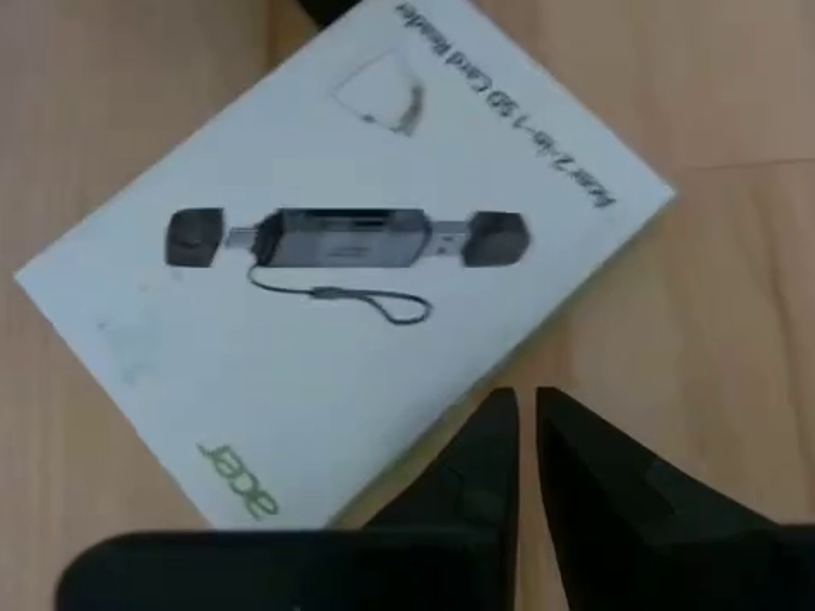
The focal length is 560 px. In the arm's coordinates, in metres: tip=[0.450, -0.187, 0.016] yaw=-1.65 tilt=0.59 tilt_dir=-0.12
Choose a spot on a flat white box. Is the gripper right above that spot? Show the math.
Flat white box: pixel (345, 266)
Going straight down, the gripper lands at: (512, 410)
Error right in the image ≈ -0.036 m
Error up in the image ≈ 0.029 m
Image right, in the arm's axes = (cos(yaw), sin(yaw)) = (cos(-1.65), sin(-1.65)) = (-0.079, -0.997)
Image up, in the arm's axes = (-sin(yaw), cos(yaw)) = (0.997, -0.079)
Move = error right · image right + error up · image up = -0.036 · (-0.079, -0.997) + 0.029 · (0.997, -0.079) = (0.032, 0.034) m
Goal = tip + move = (0.450, -0.187) + (0.032, 0.034) = (0.482, -0.153) m
Distance to move = √(0.032² + 0.034²) = 0.047 m
Lined up (within 0.02 m)? 0.047 ≥ 0.02, so no
